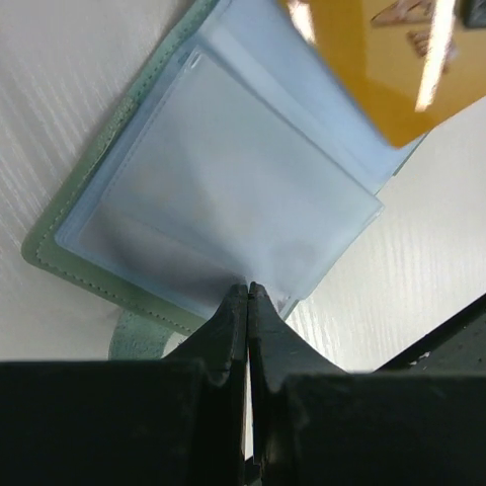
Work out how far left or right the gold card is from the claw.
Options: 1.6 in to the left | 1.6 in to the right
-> 1.6 in to the right
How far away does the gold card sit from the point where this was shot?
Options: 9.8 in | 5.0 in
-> 5.0 in
